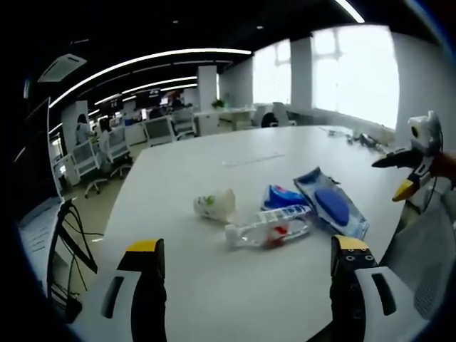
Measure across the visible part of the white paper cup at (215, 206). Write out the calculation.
Real size: about 6.1 cm
Opposite edges: (212, 194), (219, 221)
Apparent size = sqrt((219 - 212)^2 + (221 - 194)^2) = 28 px
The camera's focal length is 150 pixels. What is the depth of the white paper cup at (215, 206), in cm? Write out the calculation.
Depth = focal length * real size / apparent size = 150 * 6.1 / 28 = 32.7 cm
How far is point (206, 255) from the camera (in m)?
0.253
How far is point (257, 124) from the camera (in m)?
2.521
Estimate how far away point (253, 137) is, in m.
0.984
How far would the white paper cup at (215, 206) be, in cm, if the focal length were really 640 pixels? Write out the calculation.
Depth = focal length * real size / apparent size = 640 * 6.1 / 28 = 139.4 cm
